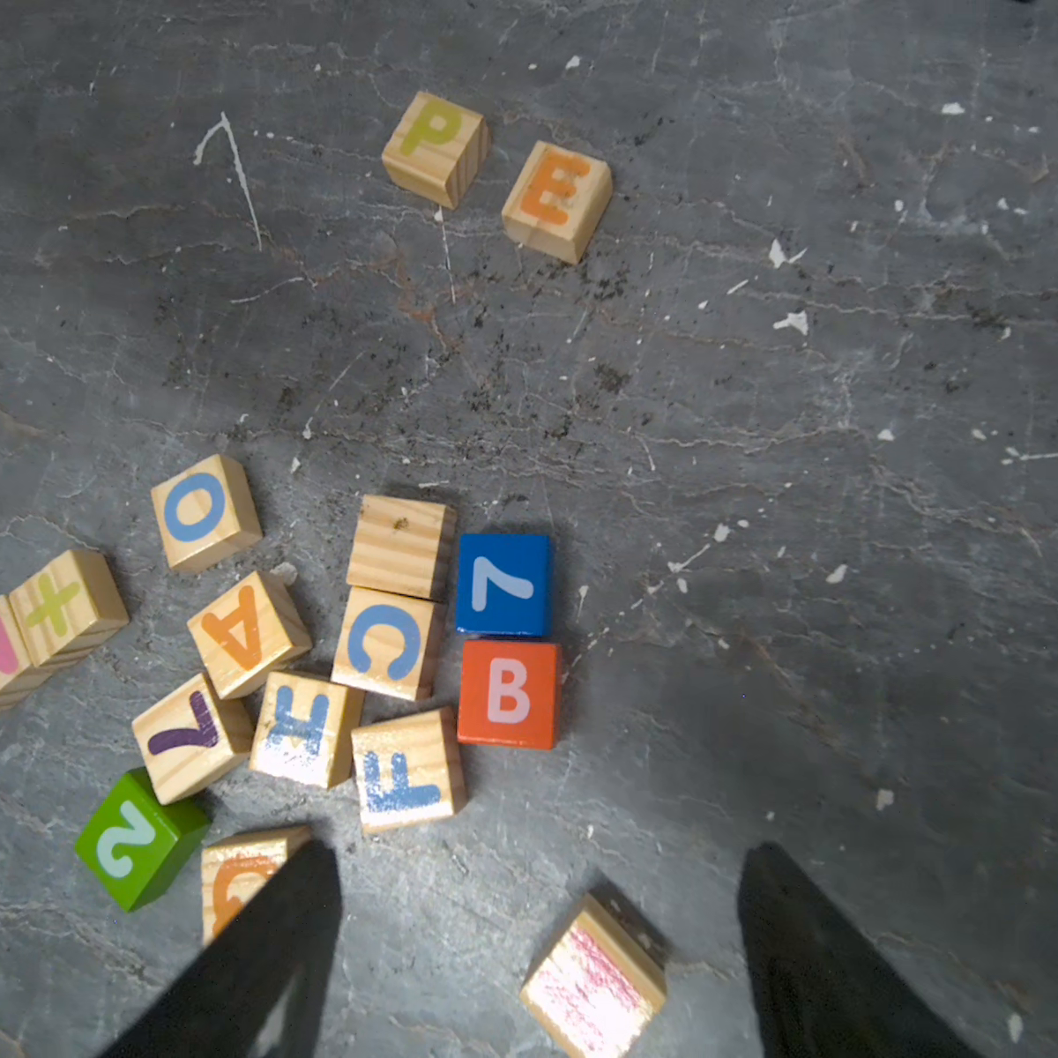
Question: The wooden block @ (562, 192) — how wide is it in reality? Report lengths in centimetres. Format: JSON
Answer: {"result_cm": 3.2}

